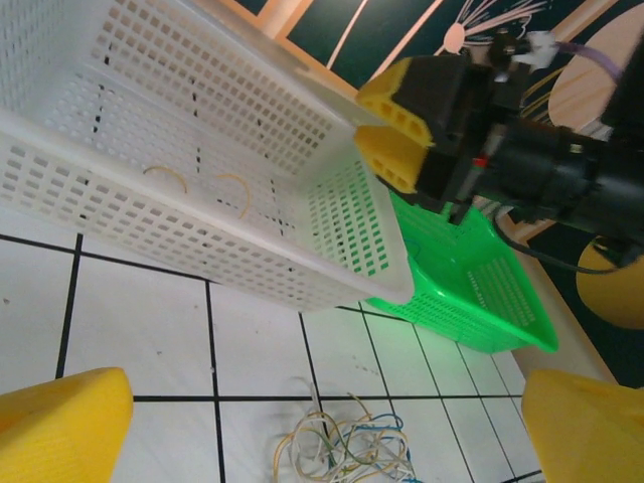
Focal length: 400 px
Q1. At what distance from the camera does the spot at 78,39 appear (m)?
A1. 0.357 m.

Q2. Less than 0.2 m from the camera: is that where the spot at 434,288 is? True or false?
A2. False.

Q3. Can you measure the spot at 78,39 to the spot at 546,211 (m)?
A3. 0.413 m.

Q4. checking depth order, the spot at 131,444 or the spot at 481,34 nearer the camera?
A4. The spot at 131,444.

